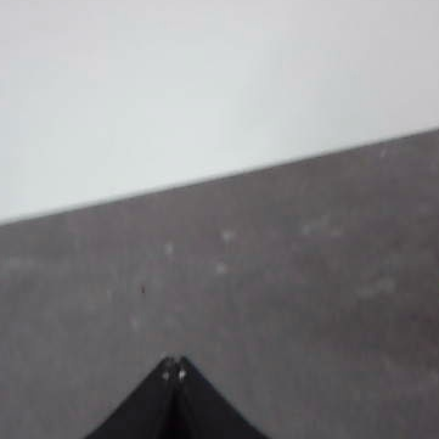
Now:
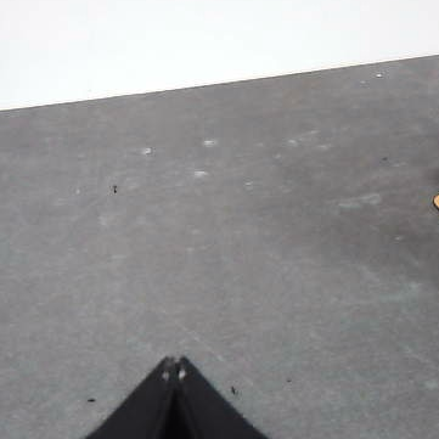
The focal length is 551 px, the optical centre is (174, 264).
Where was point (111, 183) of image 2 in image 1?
[138, 283]
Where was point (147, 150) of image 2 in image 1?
[170, 247]
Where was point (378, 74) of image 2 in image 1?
[382, 154]
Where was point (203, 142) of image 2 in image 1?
[222, 236]
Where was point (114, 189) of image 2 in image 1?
[142, 289]
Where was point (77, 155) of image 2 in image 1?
[105, 256]
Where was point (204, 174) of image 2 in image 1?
[225, 269]
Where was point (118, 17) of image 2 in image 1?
[135, 125]
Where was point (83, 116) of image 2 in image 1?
[108, 216]
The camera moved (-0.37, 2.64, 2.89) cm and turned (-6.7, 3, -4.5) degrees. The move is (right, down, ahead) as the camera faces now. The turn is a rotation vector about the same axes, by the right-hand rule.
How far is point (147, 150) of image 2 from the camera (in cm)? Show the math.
Match in image 1: (170, 247)
Lens distortion: small
With the camera's turn undone = (170, 247) rotated by (6.7, -3, 4.5) degrees = (145, 181)
Parallax in y = 181 − 150 = 31 px
Pixels from centre = 181 − 264 = -83 px
Depth = (focal length × move down − pixels from centre × move ahead) / parallax = (551 × 2.64 − (-83) × 2.89) / 31 = (1454.64 − (-239.87)) / 31 = 1694.51 / 31 = 54.7 cm
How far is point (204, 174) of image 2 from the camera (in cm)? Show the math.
Match in image 1: (225, 269)
Lens distortion: small
With the camera's turn undone = (225, 269) rotated by (6.7, -3, 4.5) degrees = (198, 207)
Parallax in y = 207 − 174 = 33 px
Pixels from centre = 207 − 264 = -57 px
Depth = (focal length × move down − pixels from centre × move ahead) / parallax = (551 × 2.64 − (-57) × 2.89) / 33 = (1454.64 − (-164.73)) / 33 = 1619.37 / 33 = 49.1 cm
